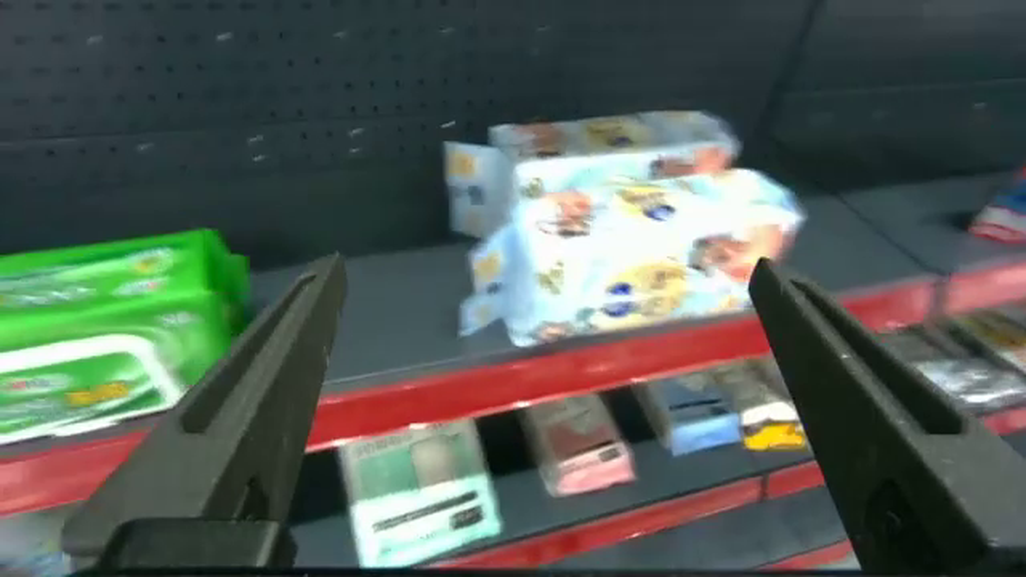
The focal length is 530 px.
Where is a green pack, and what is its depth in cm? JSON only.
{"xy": [122, 319], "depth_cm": 28.3}
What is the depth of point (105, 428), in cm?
32.5
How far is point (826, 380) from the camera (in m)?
0.10
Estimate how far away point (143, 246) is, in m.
0.32
